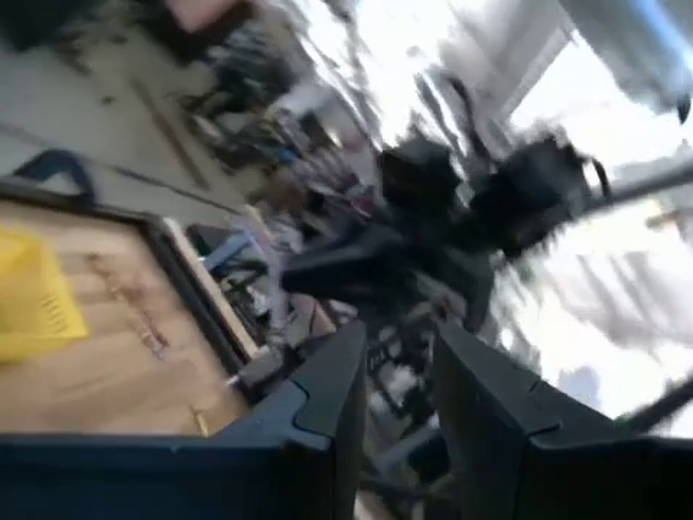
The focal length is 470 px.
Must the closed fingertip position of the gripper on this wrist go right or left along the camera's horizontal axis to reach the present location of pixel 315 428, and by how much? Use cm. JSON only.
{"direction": "left", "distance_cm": 1.8}

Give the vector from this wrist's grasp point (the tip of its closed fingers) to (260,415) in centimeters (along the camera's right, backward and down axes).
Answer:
(-2.6, 4.5, 0.1)

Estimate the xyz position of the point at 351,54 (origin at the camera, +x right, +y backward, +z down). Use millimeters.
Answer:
(54, -4685, -2060)

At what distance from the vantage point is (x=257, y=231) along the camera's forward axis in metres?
1.842

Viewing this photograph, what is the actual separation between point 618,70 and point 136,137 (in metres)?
3.588

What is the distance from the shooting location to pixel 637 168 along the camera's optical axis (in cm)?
268.3

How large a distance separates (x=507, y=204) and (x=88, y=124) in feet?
12.043

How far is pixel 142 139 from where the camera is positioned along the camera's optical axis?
4057mm

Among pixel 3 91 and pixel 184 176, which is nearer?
pixel 3 91

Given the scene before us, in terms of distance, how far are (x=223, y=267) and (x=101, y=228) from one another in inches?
48.16

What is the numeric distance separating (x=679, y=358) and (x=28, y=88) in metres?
4.693

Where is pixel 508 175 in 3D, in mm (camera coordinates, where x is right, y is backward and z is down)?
(115, -328, -60)

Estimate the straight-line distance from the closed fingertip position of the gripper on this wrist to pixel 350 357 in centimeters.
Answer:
2.9

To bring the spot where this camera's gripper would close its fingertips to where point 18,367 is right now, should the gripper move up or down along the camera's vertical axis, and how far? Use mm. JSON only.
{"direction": "down", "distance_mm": 75}

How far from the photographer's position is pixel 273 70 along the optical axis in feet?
16.679

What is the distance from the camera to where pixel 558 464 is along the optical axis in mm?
50

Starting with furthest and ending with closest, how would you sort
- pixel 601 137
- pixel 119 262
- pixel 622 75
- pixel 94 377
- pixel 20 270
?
pixel 601 137
pixel 622 75
pixel 119 262
pixel 94 377
pixel 20 270

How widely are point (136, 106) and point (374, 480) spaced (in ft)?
15.212

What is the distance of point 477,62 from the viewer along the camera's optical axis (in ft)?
12.605

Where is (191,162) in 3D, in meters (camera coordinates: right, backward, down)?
(-1.619, -4.946, -1.019)

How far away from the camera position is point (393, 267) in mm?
303

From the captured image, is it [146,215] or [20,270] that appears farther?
[146,215]

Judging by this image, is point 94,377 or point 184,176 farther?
point 184,176

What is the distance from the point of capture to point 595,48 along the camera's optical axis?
2.642m

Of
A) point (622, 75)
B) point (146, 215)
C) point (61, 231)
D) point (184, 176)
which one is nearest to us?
point (61, 231)

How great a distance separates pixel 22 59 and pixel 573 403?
3.866 meters

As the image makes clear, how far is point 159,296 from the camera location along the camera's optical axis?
72.7cm
